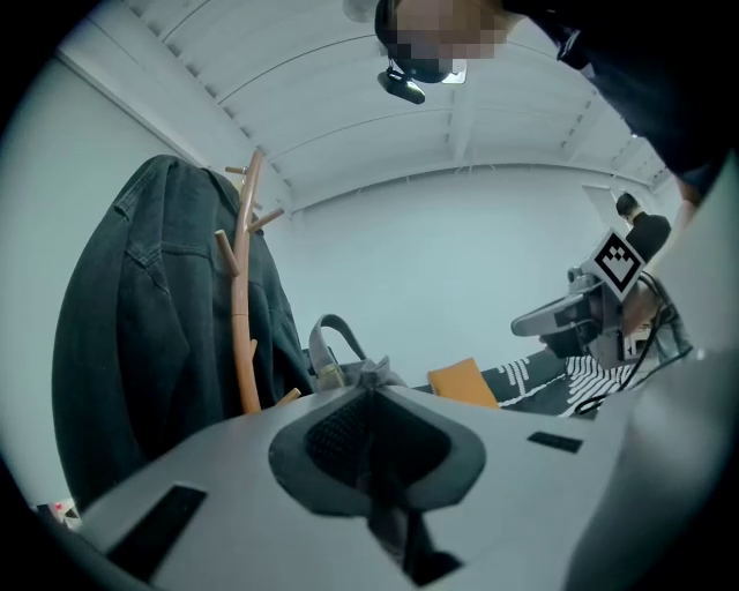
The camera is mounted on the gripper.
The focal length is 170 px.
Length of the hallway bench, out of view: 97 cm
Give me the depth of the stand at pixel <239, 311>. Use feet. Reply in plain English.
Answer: 0.9 ft from the camera.
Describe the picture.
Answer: A fisheye view over a pale gripper shows a dark garment by a wooden rack, an orange object, a second device with a black-and-white marker, and people in a white-walled room.
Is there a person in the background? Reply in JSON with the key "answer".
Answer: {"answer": "yes"}
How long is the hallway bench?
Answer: The hallway bench is 97 cm long.
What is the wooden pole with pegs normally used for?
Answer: It is normally used for hanging up clothes and bags.
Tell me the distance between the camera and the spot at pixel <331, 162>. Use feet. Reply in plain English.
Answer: About 5.4 ft.
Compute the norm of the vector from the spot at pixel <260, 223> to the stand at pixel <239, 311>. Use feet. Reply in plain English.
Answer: ~0.7 ft
